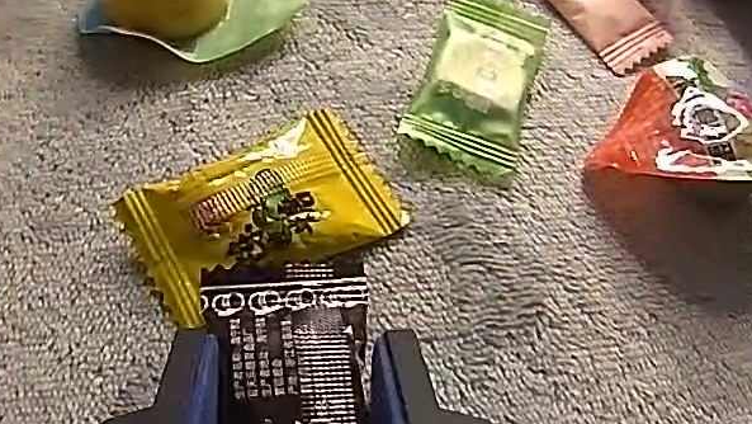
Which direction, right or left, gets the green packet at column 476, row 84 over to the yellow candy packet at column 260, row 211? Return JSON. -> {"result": "left"}
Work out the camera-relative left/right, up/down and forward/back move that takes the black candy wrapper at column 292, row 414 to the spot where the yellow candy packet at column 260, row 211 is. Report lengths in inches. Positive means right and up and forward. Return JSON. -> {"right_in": -0.2, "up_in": 1.2, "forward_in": 0.8}
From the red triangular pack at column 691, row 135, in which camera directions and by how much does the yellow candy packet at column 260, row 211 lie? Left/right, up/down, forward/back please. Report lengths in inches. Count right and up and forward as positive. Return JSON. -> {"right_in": -3.4, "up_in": -0.5, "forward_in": -0.3}
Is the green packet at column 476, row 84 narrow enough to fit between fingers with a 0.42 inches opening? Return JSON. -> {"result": false}
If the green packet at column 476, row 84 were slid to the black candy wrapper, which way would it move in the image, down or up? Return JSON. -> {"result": "down"}
